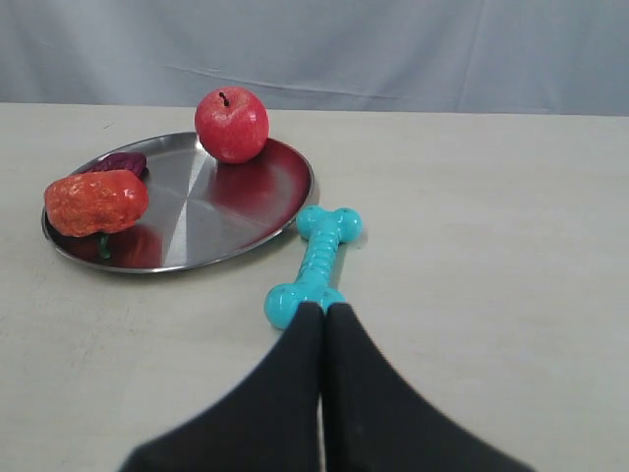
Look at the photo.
How much more depth does the bone at 316,264 have than the point at 336,416?
a. 28.8 centimeters b. 19.7 centimeters c. 13.5 centimeters
Answer:
a.
How much more depth does the point at 399,65 have than the point at 25,395?
a. 40.0 centimeters b. 71.2 centimeters
Answer:
b.
How much more depth does the point at 19,38 have than the point at 475,127?
a. 91.7 centimeters b. 19.5 centimeters c. 42.3 centimeters
Answer:
c.
